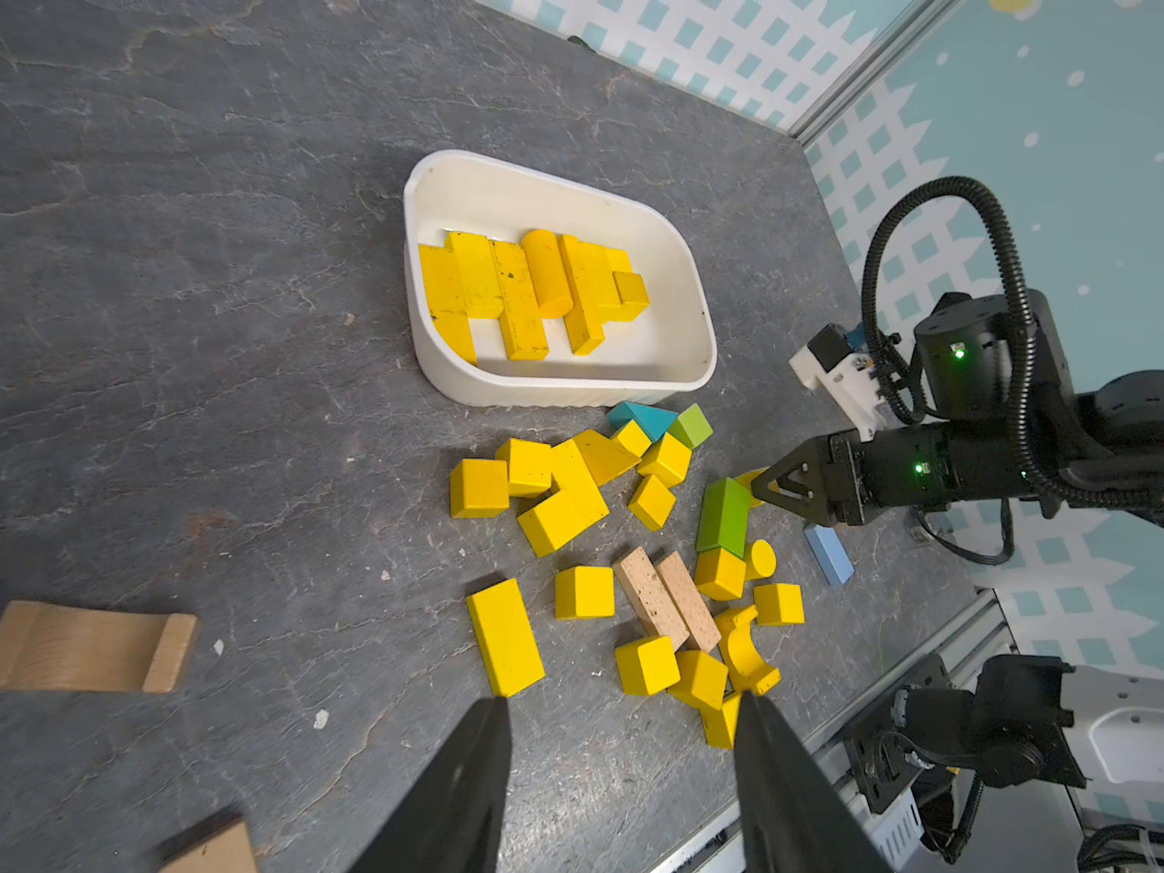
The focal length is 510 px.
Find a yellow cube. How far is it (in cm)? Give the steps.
Position in the image: (478, 477)
Edge pixels: (450, 488), (507, 488)
Size in the image = 507 - 450 = 57 px
Real size ≈ 3.5 cm
Distance from the camera = focal length · real size / size in the image = 510 · 3.5 / 57 = 31.3 cm
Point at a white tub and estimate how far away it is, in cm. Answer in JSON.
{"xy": [473, 193], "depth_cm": 36.6}
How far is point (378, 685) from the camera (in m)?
0.277
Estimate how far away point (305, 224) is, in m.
0.335
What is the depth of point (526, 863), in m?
0.289
